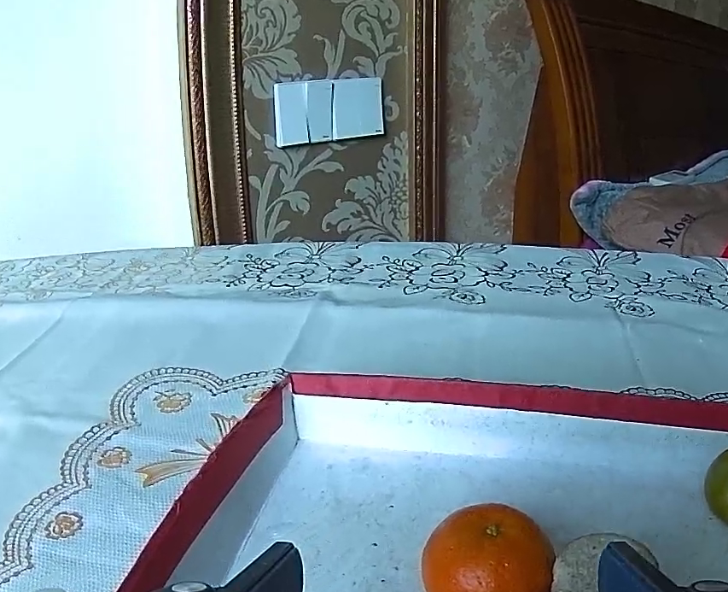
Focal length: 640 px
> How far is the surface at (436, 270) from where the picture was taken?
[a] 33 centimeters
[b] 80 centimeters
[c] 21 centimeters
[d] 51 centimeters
d
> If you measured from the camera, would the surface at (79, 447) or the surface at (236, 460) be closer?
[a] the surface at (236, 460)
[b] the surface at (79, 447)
a
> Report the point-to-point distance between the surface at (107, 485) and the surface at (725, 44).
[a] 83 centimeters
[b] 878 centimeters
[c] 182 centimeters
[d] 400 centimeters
c
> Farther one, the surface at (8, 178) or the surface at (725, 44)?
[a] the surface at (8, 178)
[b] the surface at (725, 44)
b
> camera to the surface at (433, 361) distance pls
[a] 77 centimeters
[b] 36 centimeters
b
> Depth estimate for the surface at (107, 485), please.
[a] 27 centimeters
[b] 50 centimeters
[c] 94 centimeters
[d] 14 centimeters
a
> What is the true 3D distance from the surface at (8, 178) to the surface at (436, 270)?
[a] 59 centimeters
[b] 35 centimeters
a
